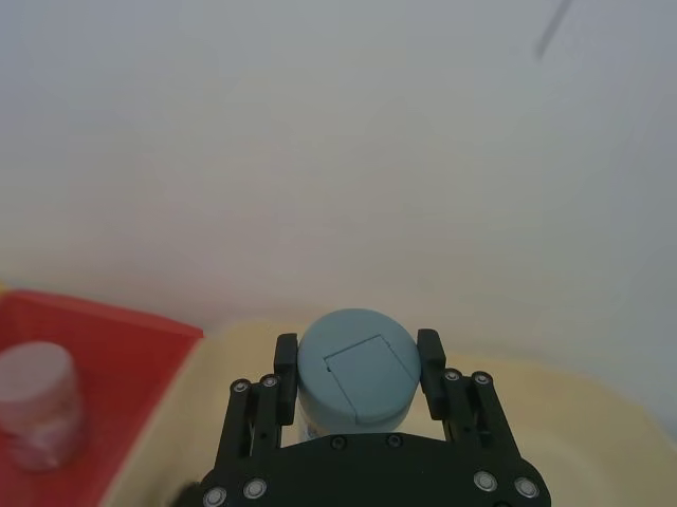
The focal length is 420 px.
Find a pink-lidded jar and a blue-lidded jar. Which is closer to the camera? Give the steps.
Pink-lidded jar: pixel (40, 406), depth ≈ 27.3 cm
Blue-lidded jar: pixel (358, 358), depth ≈ 15.5 cm
Comparison: 15.5 < 27.3
Closer: blue-lidded jar
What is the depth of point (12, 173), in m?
0.396
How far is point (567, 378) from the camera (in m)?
0.364
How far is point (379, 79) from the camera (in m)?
0.289
